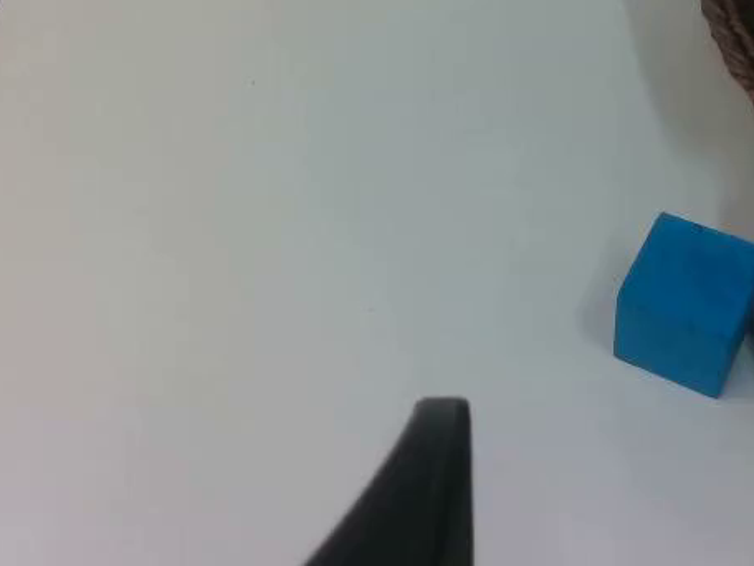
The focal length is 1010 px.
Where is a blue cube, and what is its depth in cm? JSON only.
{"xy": [688, 302], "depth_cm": 41.1}
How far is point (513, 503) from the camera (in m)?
0.408
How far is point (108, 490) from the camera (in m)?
0.420
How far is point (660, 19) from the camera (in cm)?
59.3
